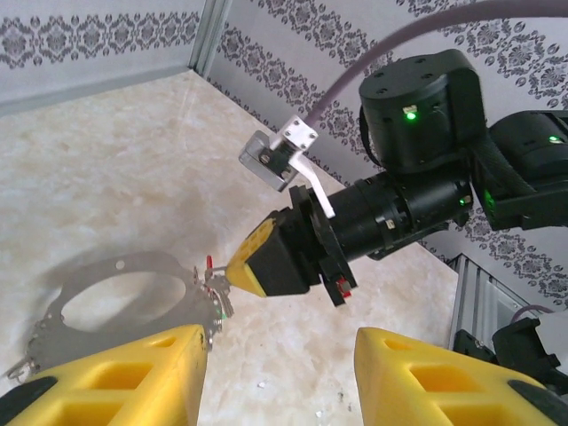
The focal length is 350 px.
Question: Range to pixel (82, 101)?
Answer: 0.556 metres

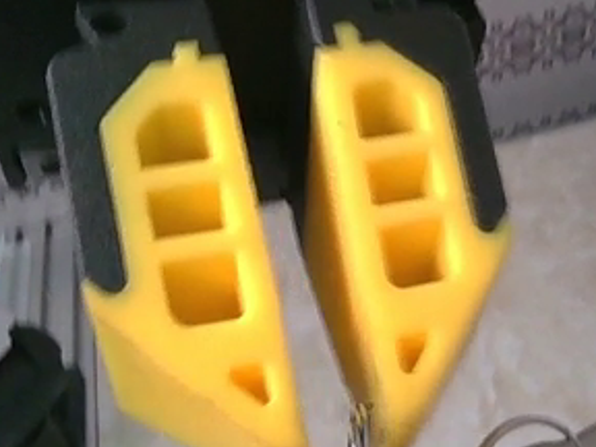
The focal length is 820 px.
Question: Range to pixel (220, 388)?
Answer: 0.111 metres

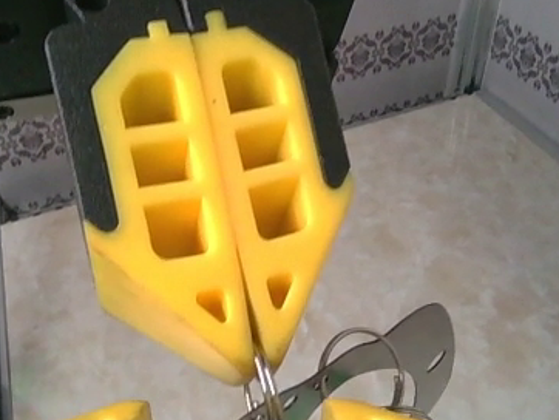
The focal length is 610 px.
Question: Range to pixel (159, 402)?
Answer: 0.571 metres

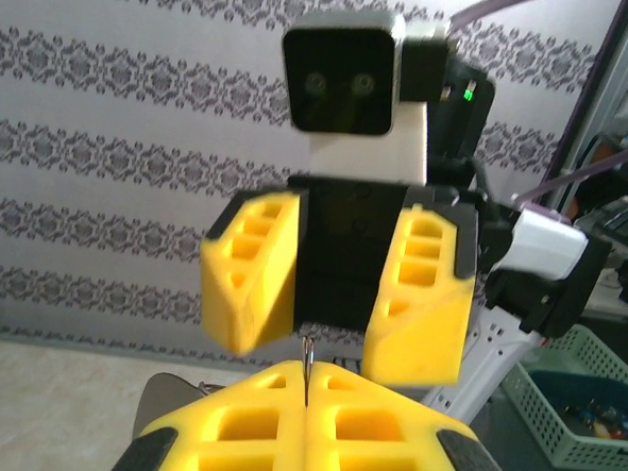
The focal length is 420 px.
Question: Range to pixel (146, 358)?
Answer: 0.786 metres

